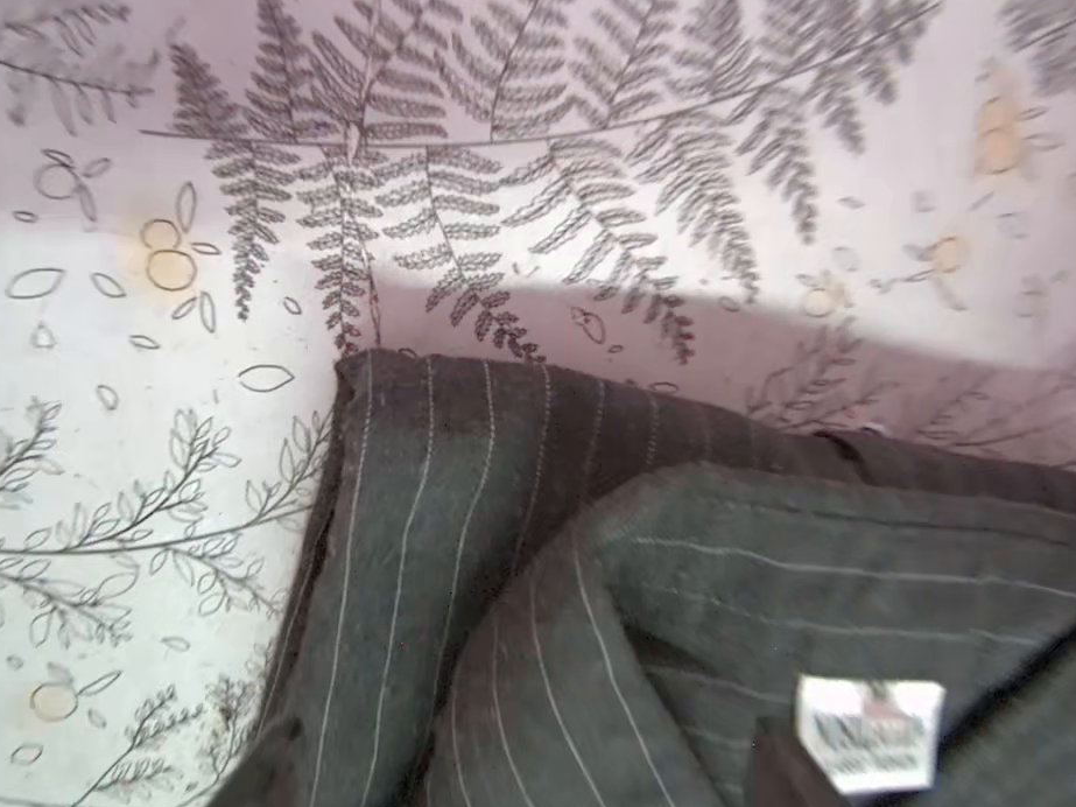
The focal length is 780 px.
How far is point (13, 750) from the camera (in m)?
0.168
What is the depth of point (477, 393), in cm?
14.9
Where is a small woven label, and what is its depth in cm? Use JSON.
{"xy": [863, 723], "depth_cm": 15.9}
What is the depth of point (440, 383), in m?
0.148
